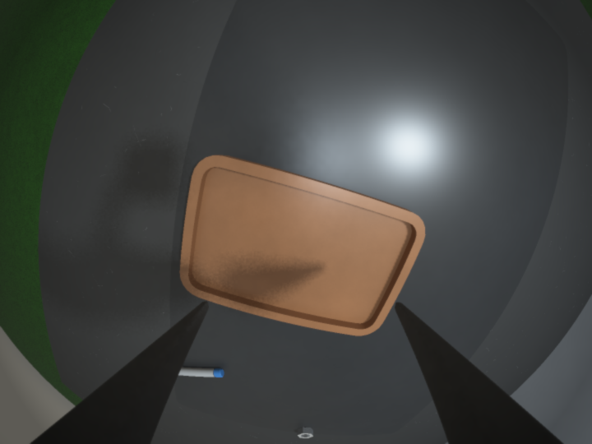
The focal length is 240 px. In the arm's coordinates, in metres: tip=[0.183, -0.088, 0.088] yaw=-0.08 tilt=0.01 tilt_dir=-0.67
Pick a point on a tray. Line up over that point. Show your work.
Tray: at (294, 247)
Where the gripper would land: (301, 256)
Error right in the picture ~ -0.005 m
Error up in the picture ~ 0.008 m
Picture right, in the arm's axes = (cos(yaw), sin(yaw)) = (cos(-0.08), sin(-0.08)) = (0.997, -0.080)
Picture up, in the arm's axes = (-sin(yaw), cos(yaw)) = (0.080, 0.997)
Move = error right * picture right + error up * picture up = -0.005 * (0.997, -0.080) + 0.008 * (0.080, 0.997) = (-0.004, 0.008) m
Target = tip + move = (0.183, -0.088) + (-0.004, 0.008) = (0.179, -0.080) m
Length of the move = sqrt((-0.004)**2 + 0.008**2) = 0.009 m
Lined up before the move (within 0.02 m)? 0.009 < 0.02, so yes
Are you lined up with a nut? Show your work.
Nut: at (305, 432)
Where the gripper would land: (301, 256)
Error right in the picture ~ 0.007 m
Error up in the picture ~ -0.265 m
Picture right, in the arm's axes = (cos(yaw), sin(yaw)) = (cos(-0.08), sin(-0.08)) = (0.997, -0.080)
Picture up, in the arm's axes = (-sin(yaw), cos(yaw)) = (0.080, 0.997)
Move = error right * picture right + error up * picture up = 0.007 * (0.997, -0.080) + (-0.265) * (0.080, 0.997) = (-0.014, -0.265) m
Target = tip + move = (0.183, -0.088) + (-0.014, -0.265) = (0.169, -0.353) m
Length of the move = sqrt((-0.014)**2 + (-0.265)**2) = 0.265 m
Lined up (within 0.02 m)? 0.265 >= 0.02, so no
